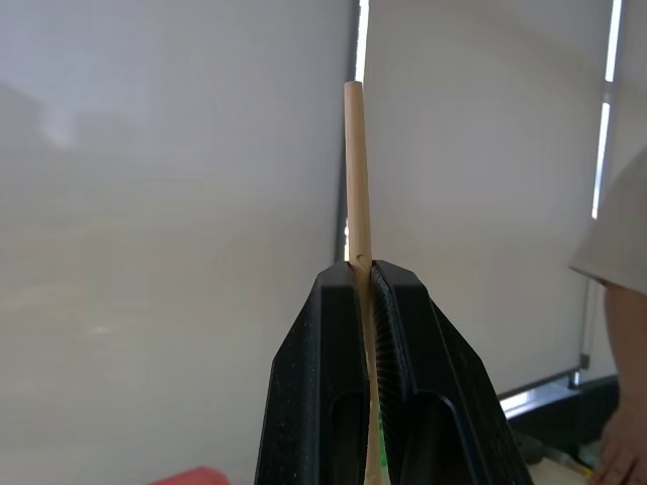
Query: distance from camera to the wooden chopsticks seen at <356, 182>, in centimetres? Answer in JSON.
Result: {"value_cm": 11}
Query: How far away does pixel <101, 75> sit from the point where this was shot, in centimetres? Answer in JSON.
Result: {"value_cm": 54}
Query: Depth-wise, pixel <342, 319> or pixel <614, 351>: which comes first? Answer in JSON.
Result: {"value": "pixel <342, 319>"}
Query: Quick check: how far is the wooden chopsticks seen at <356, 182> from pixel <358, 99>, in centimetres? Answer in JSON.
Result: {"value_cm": 3}
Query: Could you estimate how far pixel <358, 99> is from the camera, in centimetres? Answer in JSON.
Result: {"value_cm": 12}
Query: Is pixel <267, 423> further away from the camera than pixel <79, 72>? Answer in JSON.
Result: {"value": false}
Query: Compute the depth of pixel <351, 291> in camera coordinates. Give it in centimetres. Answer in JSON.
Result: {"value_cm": 8}
